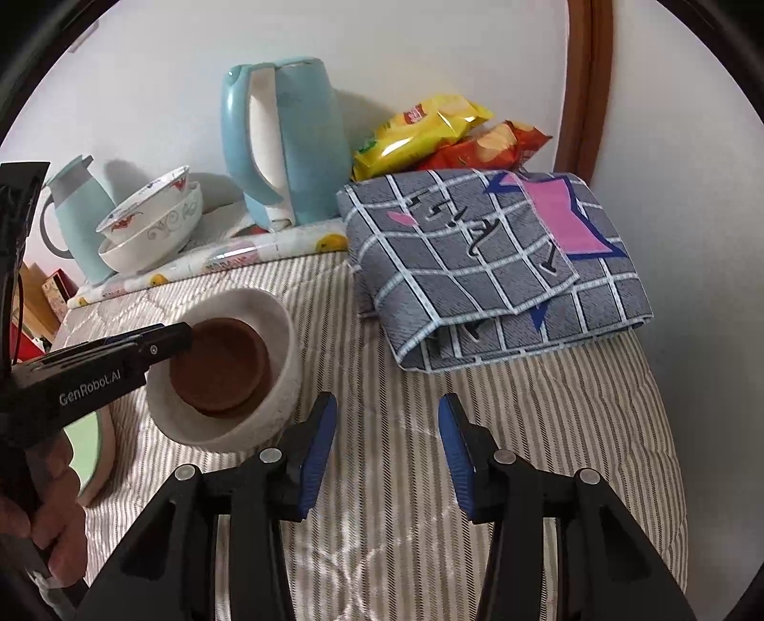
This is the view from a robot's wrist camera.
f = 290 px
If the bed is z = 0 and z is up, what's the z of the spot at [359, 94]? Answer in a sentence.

It's 13.2 centimeters up.

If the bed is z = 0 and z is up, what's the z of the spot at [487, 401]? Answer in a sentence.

It's 0.0 centimeters up.

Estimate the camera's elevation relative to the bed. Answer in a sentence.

The camera is at 19.5 centimeters.

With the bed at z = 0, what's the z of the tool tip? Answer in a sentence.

I'd estimate 7.0 centimeters.

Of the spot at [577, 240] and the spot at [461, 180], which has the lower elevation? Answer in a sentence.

It's the spot at [577, 240].

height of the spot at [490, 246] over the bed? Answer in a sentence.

It's 4.1 centimeters up.

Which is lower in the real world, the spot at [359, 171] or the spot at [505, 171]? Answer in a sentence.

The spot at [359, 171] is lower.

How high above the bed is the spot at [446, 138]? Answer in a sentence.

It's 8.8 centimeters up.

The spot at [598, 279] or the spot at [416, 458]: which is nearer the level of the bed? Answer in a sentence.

It's the spot at [416, 458].

